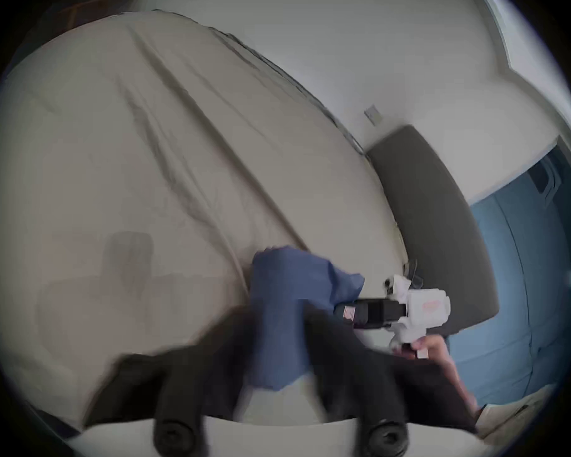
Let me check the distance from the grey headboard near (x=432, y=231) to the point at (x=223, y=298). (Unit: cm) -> Looks like 114.0 cm.
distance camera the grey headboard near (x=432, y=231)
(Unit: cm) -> Looks like 82.3 cm.
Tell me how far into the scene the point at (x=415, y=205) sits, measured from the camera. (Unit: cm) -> Around 95.7 cm.
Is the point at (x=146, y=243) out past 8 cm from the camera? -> Yes.
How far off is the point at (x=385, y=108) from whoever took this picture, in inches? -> 41.6 in from the camera.
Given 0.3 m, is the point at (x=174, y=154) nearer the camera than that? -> Yes.
